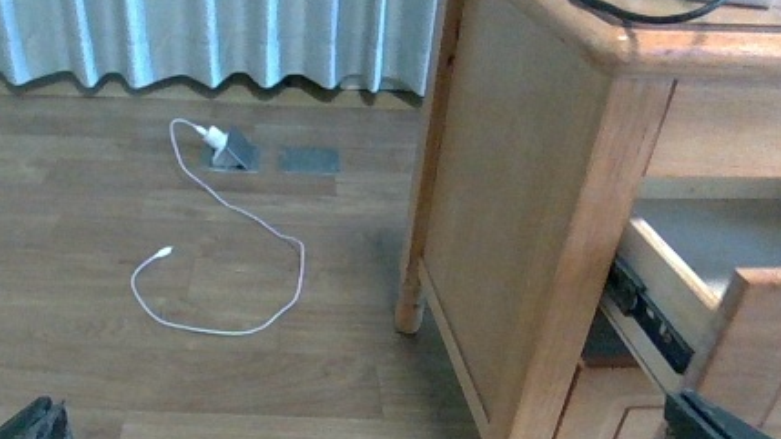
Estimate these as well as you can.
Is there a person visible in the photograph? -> No, there is not.
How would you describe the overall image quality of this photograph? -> The image is slightly soft and grainy, although the main objects remain clearly discernible.
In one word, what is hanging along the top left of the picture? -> Curtain
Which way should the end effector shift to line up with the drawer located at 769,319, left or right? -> Right
